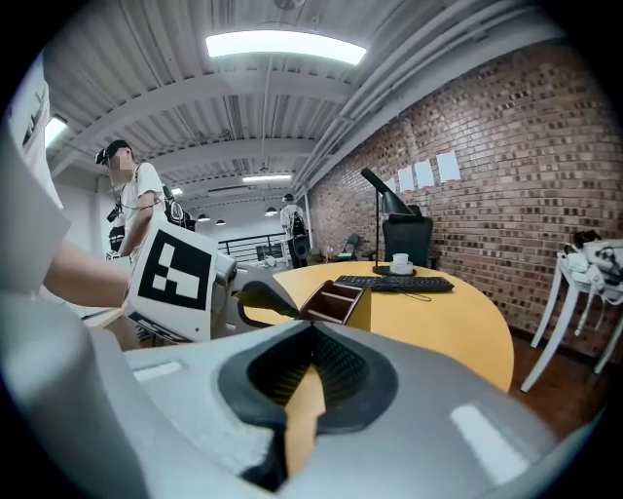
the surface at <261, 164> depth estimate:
360 cm.
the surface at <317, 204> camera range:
444 cm.
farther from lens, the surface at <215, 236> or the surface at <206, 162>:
The surface at <215, 236>.
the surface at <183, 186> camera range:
333 cm.
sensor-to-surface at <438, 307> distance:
33 cm.
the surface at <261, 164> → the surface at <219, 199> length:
198 cm.
